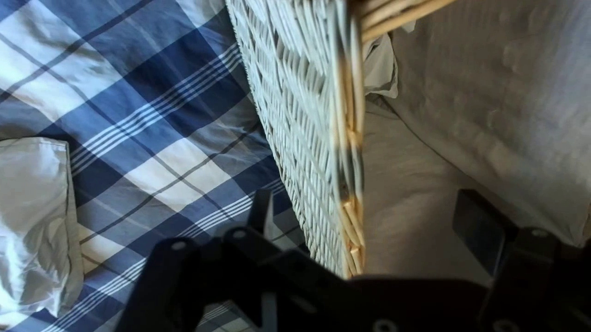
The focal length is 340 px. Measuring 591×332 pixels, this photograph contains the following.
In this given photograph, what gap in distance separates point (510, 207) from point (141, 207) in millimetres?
717

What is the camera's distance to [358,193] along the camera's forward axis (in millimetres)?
209

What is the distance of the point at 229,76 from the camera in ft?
2.141

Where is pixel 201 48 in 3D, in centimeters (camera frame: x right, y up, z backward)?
(-17.4, 21.4, -60.7)

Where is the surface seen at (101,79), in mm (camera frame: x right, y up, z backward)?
(-337, 152, -583)

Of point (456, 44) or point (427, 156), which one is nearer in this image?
point (456, 44)

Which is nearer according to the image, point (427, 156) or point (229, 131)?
point (427, 156)

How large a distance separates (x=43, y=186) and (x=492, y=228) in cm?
74.1

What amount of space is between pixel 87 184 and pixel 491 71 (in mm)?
742

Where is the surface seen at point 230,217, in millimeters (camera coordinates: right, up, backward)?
(-172, -128, -865)

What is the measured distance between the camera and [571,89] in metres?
0.349

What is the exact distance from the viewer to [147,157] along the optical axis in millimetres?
698

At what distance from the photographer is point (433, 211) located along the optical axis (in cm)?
52.9

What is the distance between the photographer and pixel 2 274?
63.6cm

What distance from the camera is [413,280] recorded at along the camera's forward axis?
0.319ft

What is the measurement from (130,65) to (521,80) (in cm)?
58.8

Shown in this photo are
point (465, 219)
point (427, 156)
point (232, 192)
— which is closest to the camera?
point (465, 219)

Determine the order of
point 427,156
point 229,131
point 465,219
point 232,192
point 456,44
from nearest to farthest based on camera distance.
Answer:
1. point 465,219
2. point 456,44
3. point 427,156
4. point 229,131
5. point 232,192

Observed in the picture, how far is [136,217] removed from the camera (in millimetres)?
781

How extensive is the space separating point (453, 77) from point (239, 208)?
564 mm

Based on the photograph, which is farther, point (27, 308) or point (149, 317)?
point (27, 308)

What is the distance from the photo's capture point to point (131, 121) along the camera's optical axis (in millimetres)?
642

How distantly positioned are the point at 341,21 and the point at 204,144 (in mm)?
609
